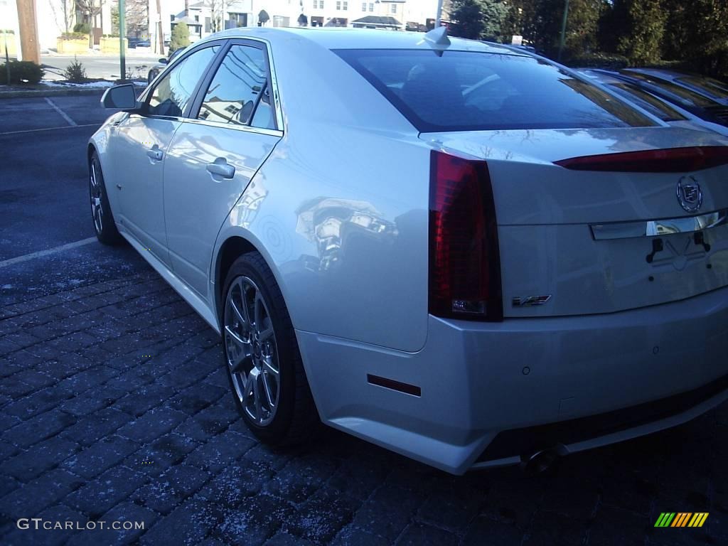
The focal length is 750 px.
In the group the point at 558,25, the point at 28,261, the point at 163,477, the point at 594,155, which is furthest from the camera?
the point at 558,25

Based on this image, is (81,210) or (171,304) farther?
(81,210)

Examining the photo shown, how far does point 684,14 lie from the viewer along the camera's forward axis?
23.6m

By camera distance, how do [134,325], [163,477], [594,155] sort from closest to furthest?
[594,155], [163,477], [134,325]

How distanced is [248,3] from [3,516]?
2577 inches

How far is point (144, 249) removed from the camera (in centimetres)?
482

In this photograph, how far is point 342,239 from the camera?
8.35 ft

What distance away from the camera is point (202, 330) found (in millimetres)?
4387

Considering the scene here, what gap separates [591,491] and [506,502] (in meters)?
0.35

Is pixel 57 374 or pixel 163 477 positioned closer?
pixel 163 477

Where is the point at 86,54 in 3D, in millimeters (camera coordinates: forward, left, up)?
(47750, 17617, 13873)

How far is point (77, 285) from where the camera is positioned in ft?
16.6

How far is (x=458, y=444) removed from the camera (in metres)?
2.37

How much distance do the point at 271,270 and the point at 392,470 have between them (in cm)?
94

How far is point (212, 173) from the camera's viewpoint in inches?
136

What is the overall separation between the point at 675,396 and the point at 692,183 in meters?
0.73

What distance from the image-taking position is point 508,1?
98.4ft

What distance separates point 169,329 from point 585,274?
2763 mm

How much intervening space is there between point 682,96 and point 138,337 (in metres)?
7.76

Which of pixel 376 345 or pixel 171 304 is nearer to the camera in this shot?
pixel 376 345

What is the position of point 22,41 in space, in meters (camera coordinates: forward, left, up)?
(27.03, 12.27, 8.31)

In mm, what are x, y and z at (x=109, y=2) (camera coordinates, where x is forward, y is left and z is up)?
(66125, 22335, 23772)

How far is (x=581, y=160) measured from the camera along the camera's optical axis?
92.0 inches
